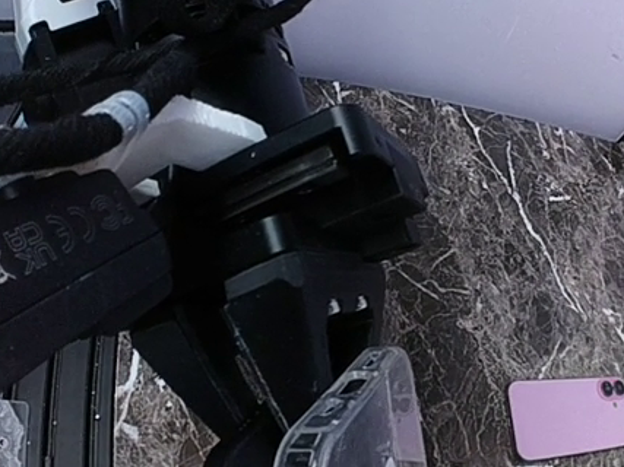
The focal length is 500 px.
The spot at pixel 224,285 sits 114 millimetres from the camera.
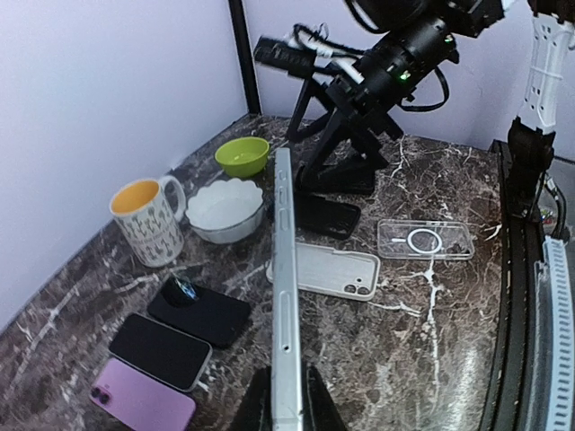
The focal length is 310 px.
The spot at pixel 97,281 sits 459 millimetres from the camera.
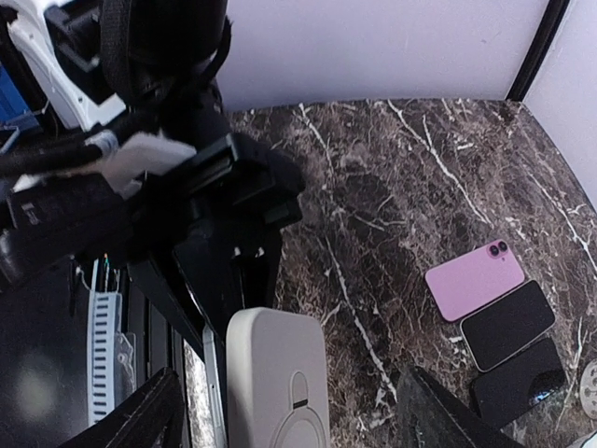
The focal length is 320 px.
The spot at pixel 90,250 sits 83 millimetres from the camera.
